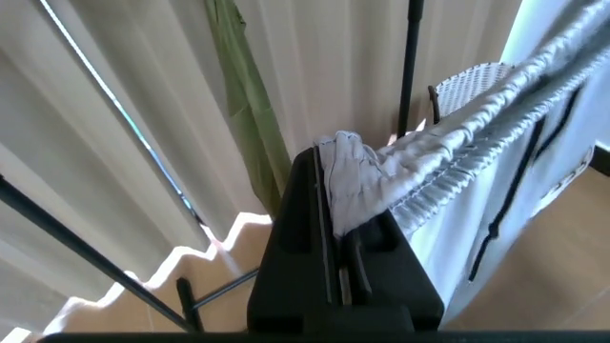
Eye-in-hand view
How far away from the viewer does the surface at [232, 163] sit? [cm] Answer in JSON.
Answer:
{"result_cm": 84.6}
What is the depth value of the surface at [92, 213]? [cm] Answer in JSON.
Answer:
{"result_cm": 72.3}
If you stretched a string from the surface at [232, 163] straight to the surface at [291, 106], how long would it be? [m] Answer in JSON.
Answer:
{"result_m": 0.224}
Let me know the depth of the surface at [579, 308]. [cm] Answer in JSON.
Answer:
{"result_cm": 85.0}
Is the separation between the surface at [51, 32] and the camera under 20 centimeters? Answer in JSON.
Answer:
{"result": false}
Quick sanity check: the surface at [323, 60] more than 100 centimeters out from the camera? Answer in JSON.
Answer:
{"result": false}
